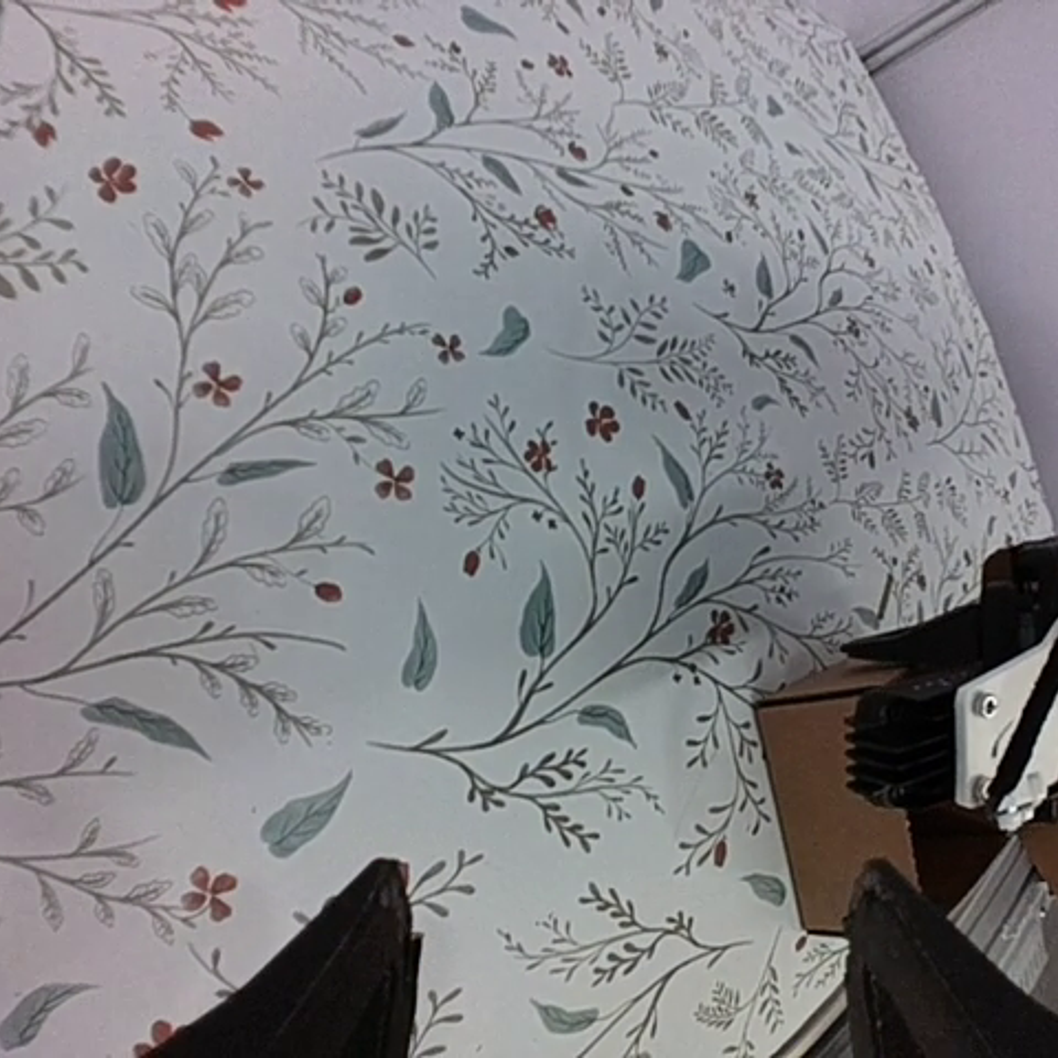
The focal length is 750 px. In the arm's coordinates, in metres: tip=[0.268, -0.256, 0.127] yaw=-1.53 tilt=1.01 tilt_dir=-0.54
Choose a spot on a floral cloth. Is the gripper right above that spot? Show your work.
Floral cloth: pixel (450, 395)
Going straight down, the gripper lands at: (327, 832)
Error right in the picture ≈ 0.027 m
Error up in the picture ≈ 0.142 m
Picture right, in the arm's axes = (cos(yaw), sin(yaw)) = (cos(-1.53), sin(-1.53)) = (0.041, -0.999)
Picture up, in the arm's axes = (-sin(yaw), cos(yaw)) = (0.999, 0.041)
Move = error right * picture right + error up * picture up = 0.027 * (0.041, -0.999) + 0.142 * (0.999, 0.041) = (0.143, -0.021) m
Target = tip + move = (0.268, -0.256) + (0.143, -0.021) = (0.411, -0.277) m
Distance to move = sqrt(0.143^2 + (-0.021)^2) = 0.145 m
Lined up (within 0.02 m)? 0.145 >= 0.02, so no
